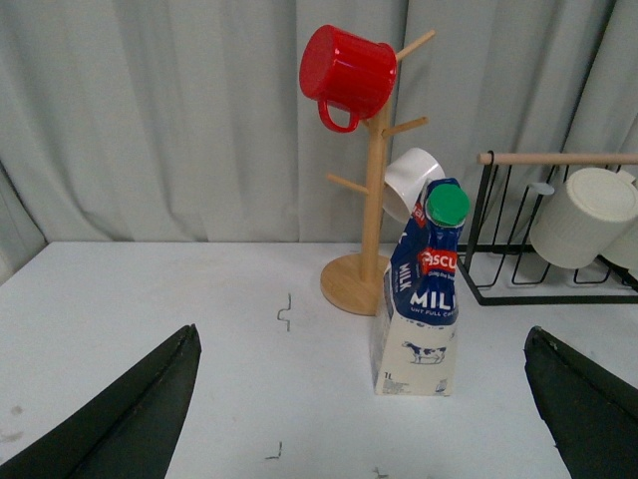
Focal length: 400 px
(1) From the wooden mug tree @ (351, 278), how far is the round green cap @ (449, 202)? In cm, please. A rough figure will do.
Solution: Looks like 26 cm.
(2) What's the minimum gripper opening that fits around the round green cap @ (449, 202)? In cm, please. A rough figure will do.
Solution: Close to 3 cm.
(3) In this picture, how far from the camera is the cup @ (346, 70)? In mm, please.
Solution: Maybe 352 mm.
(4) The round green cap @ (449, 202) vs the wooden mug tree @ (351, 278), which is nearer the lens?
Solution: The round green cap is nearer the lens.
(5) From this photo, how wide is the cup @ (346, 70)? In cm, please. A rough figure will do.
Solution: Roughly 9 cm.
